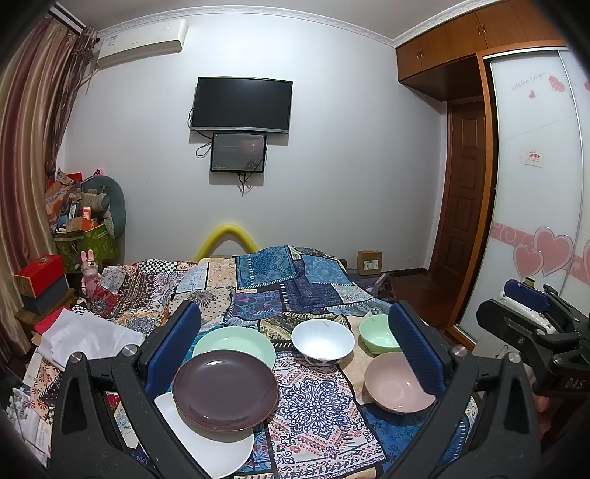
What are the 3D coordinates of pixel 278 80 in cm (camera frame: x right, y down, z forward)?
(-12.2, -114.9, 135.3)

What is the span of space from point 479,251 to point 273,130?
1.572m

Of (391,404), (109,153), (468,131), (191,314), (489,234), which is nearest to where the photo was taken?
(191,314)

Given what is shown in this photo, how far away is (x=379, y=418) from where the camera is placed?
0.908 ft

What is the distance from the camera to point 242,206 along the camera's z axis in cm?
162.1

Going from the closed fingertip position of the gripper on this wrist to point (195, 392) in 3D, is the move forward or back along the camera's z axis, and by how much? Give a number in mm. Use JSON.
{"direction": "forward", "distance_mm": 168}

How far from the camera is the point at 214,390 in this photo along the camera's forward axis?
1.039ft

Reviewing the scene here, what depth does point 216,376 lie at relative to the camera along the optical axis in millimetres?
347

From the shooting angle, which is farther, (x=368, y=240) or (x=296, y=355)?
(x=368, y=240)

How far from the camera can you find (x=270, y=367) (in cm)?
40.0

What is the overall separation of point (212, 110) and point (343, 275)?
1348 mm

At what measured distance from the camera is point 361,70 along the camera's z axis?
4.963 feet

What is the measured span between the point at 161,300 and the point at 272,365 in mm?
691

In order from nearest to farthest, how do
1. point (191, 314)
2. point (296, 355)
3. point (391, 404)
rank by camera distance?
point (191, 314), point (391, 404), point (296, 355)

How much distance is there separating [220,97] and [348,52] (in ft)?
3.875

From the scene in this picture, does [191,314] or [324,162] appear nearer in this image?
[191,314]

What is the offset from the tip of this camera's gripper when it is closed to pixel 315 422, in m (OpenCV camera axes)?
(0.032, 0.268, 0.149)

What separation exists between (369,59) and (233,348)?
227.7 cm

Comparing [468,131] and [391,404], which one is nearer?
[391,404]

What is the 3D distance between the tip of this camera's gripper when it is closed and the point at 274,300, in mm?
683

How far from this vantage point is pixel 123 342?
499 mm

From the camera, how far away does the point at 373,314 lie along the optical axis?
1.923 feet

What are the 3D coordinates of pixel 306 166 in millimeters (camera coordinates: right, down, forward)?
(84, -545, 1655)

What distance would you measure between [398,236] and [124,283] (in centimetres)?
219.2

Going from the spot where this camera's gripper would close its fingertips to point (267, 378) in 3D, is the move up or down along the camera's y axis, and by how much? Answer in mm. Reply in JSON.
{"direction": "down", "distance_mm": 221}

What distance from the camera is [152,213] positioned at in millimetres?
1450

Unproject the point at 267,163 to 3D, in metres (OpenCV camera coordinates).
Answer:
(-0.208, -0.548, 1.578)
